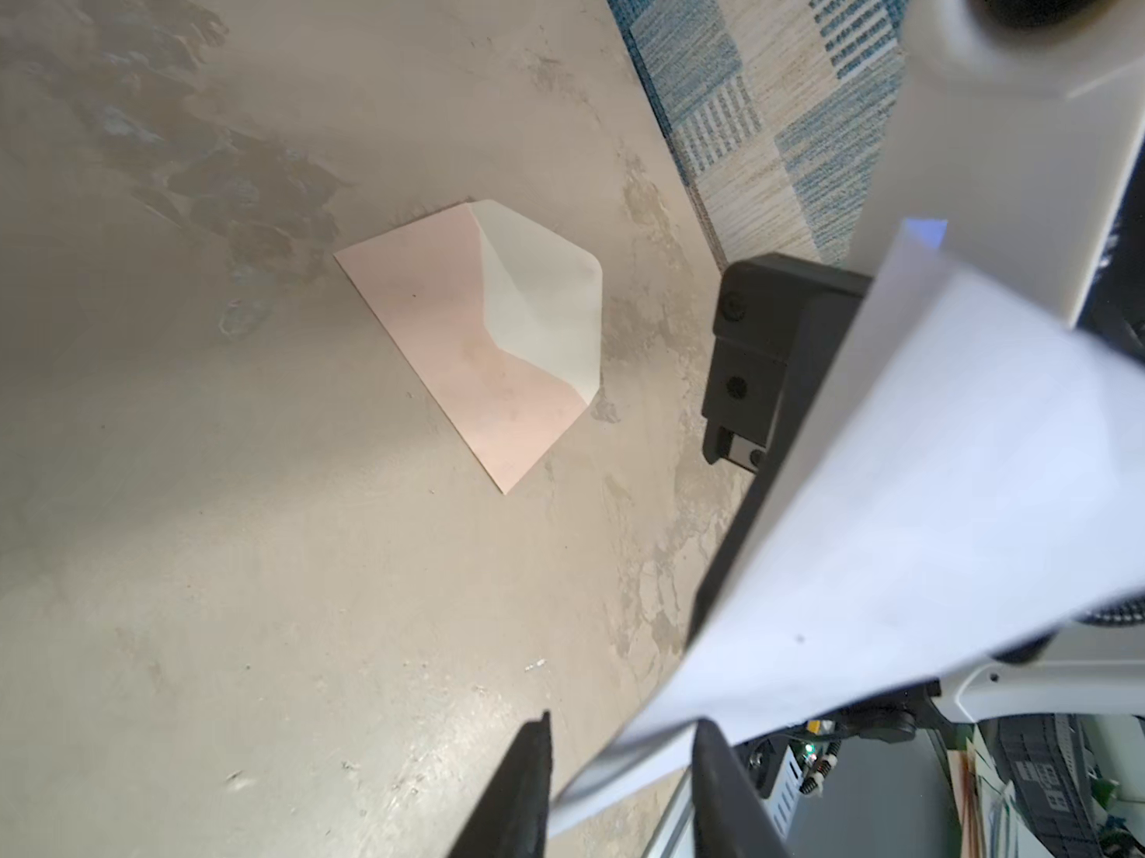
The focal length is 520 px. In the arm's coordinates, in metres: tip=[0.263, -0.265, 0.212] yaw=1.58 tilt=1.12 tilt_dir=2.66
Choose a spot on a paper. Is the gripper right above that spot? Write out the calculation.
Paper: pixel (480, 293)
Going straight down, the gripper lands at: (281, 737)
Error right in the picture ≈ 0.056 m
Error up in the picture ≈ 0.255 m
Picture right, in the arm's axes = (cos(yaw), sin(yaw)) = (cos(1.58), sin(1.58)) = (-0.009, 1.000)
Picture up, in the arm's axes = (-sin(yaw), cos(yaw)) = (-1.000, -0.009)
Move = error right × picture right + error up × picture up = 0.056 × (-0.009, 1.000) + 0.255 × (-1.000, -0.009) = (-0.256, 0.054) m
Goal = tip + move = (0.263, -0.265) + (-0.256, 0.054) = (0.007, -0.211) m
Length of the move = √((-0.256)² + 0.054²) = 0.262 m
Lined up (within 0.02 m)? 0.262 ≥ 0.02, so no
